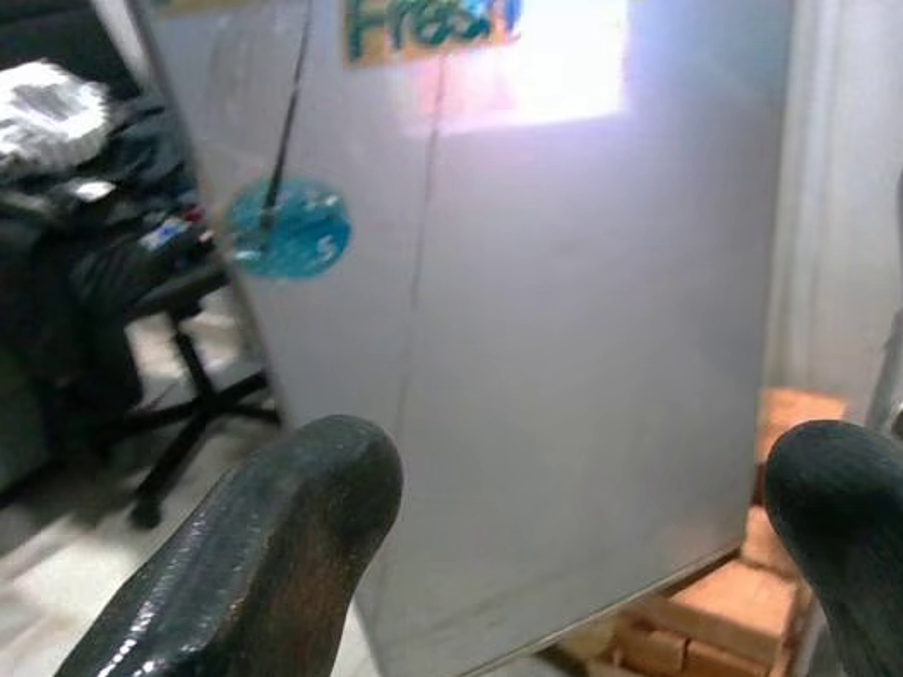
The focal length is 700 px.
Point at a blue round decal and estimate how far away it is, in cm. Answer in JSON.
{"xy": [292, 240], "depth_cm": 43.2}
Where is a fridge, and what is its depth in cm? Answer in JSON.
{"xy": [490, 213], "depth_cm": 49.4}
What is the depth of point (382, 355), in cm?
50.2
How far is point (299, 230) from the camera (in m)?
0.430
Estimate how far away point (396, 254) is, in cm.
47.2
